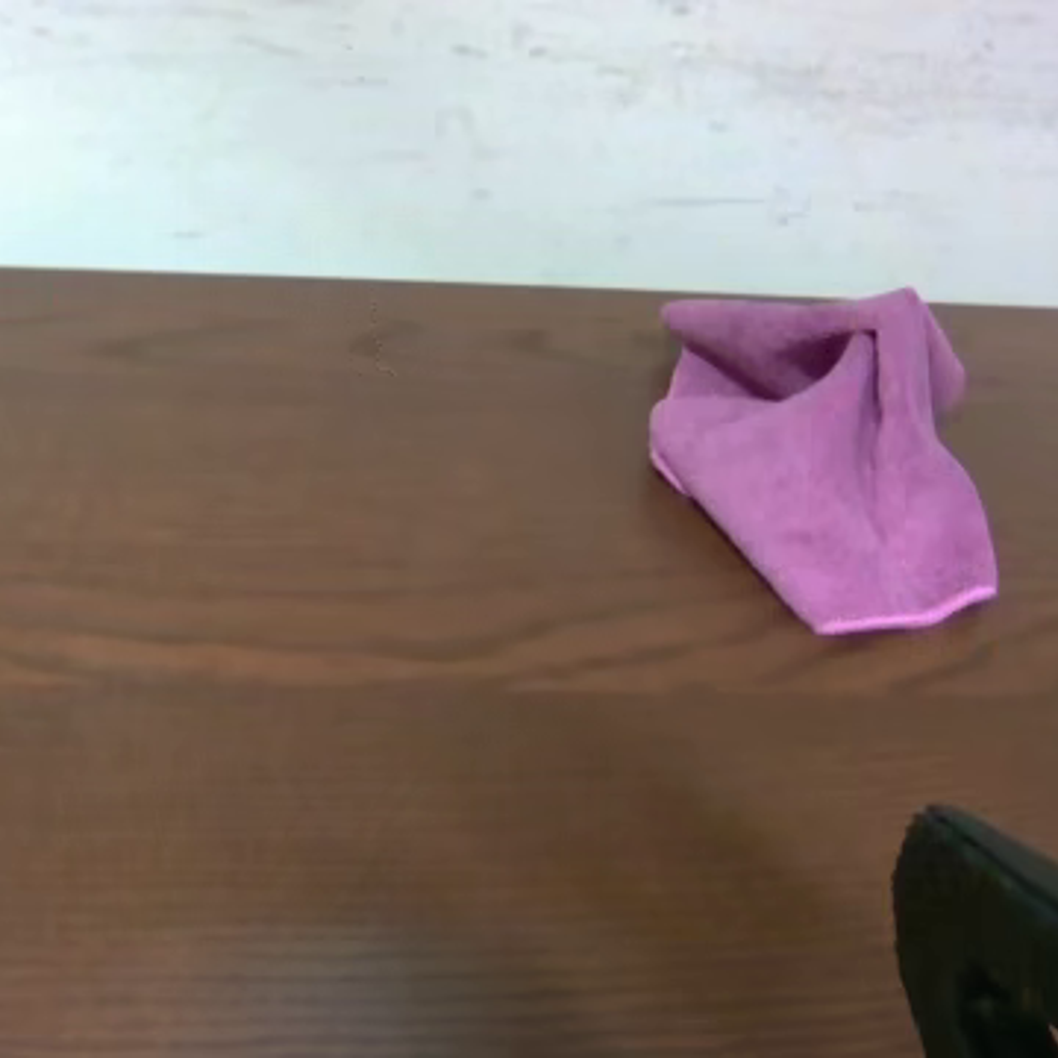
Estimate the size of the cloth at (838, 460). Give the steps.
True size ≈ 11.6 cm
Endpoints: (661, 475), (948, 452)
Size in pixels = √((948 − 661)² + (475 − 452)²) = 288 px
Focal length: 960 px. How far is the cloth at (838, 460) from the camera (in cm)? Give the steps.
Depth = focal length × true size ÷ size in pixels = 960 × 11.6 ÷ 288 = 38.7 cm
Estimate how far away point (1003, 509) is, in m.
0.436
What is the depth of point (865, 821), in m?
0.296
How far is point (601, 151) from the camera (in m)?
0.583
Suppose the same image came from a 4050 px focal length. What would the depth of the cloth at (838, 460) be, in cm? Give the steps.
Depth = focal length × true size ÷ size in pixels = 4050 × 11.6 ÷ 288 = 163.1 cm
